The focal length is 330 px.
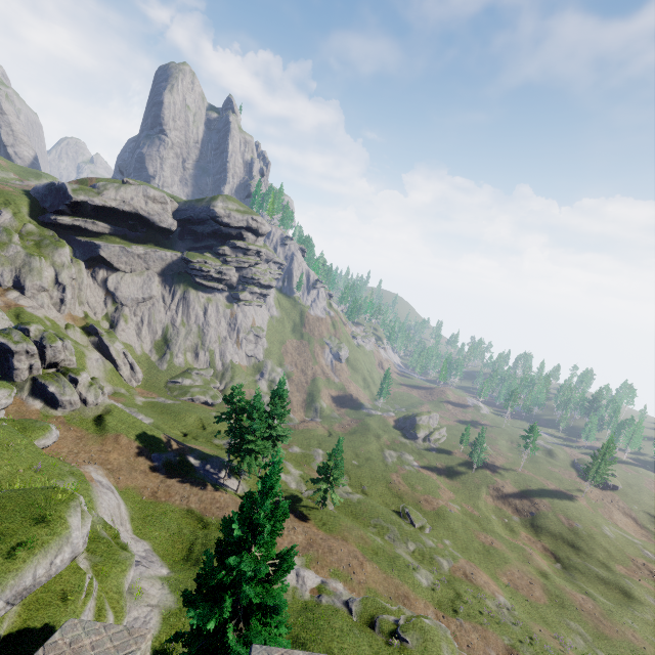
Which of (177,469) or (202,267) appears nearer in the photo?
(177,469)

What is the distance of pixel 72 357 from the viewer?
1609 inches

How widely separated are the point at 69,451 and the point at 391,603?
1406 inches

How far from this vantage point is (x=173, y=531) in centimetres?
3070

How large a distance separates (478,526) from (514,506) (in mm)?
16117

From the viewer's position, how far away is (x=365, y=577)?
3366cm

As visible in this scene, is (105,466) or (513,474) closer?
(105,466)

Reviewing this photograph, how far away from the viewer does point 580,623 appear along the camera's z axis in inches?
1587

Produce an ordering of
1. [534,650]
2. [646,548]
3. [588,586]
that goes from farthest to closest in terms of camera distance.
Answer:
[646,548] → [588,586] → [534,650]

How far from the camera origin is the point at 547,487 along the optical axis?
72438 mm

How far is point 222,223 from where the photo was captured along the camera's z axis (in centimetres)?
7844

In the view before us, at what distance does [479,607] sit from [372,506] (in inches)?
701

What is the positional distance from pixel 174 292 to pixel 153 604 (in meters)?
66.9

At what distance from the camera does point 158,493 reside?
34.5 meters

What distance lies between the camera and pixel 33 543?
1443cm

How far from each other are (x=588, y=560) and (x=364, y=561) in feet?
151

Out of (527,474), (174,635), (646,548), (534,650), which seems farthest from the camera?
(527,474)

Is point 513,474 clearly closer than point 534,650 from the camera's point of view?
No

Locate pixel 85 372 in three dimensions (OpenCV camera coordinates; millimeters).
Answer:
(-29493, 5425, 39906)

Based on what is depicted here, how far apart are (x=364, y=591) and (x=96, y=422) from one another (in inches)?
1352

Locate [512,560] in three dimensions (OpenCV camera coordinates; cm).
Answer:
(2746, 3461, 4869)

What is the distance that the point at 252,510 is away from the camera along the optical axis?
1262 centimetres

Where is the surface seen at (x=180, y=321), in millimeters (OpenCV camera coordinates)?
(-34249, -1313, 76375)
